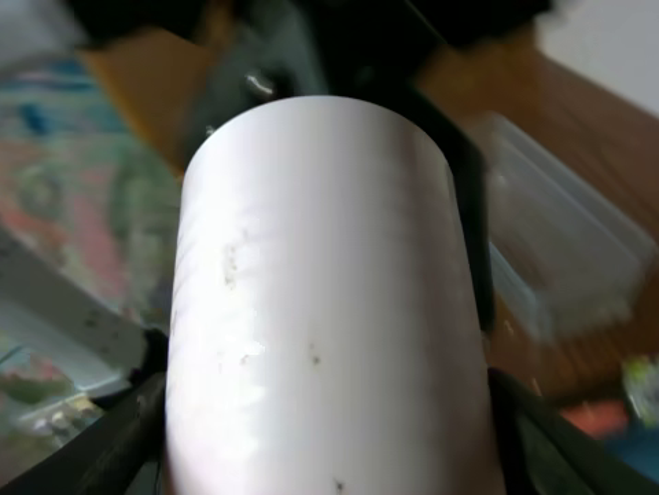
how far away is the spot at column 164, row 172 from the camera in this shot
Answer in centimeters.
93.1 centimeters
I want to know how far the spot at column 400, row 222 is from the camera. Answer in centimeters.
8.5 centimeters
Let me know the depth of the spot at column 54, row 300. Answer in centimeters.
38.2 centimeters
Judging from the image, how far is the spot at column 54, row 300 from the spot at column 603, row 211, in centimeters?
54.0 centimeters
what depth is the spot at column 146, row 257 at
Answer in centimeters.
106.1 centimeters
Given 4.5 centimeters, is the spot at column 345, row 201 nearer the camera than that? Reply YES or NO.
NO
